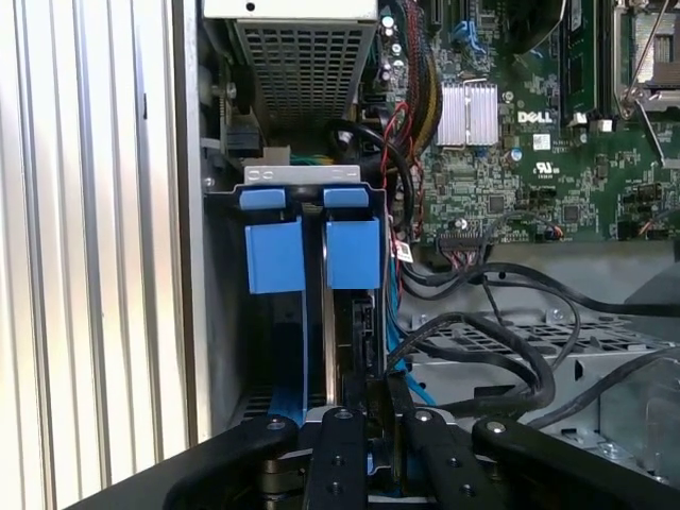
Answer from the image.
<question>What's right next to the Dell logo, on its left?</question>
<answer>A finned silver heatsink</answer>
<question>quick q: the perforated cage at (303, 65) under 40 cm from the cam? (Y/N)</question>
<answer>Y</answer>
<question>Let me know the depth of point (79, 129). Measure in cm.</question>
<answer>29.0</answer>
<question>What distance is the point at (284, 393) from the camera at (cm)?</question>
<answer>24.0</answer>
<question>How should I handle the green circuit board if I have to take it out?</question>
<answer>By its edges, with static protection</answer>
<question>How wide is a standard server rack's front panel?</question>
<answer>19 inches, about 48 cm</answer>
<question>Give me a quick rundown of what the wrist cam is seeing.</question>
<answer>It's looking down into an open computer chassis, with a green motherboard at upper right and a perforated metal box at the top. Two blue tabs sit near the middle, with black cables looping to their right. Ribbed metal runs down the left side, and the black gripper comes in from the bottom.</answer>
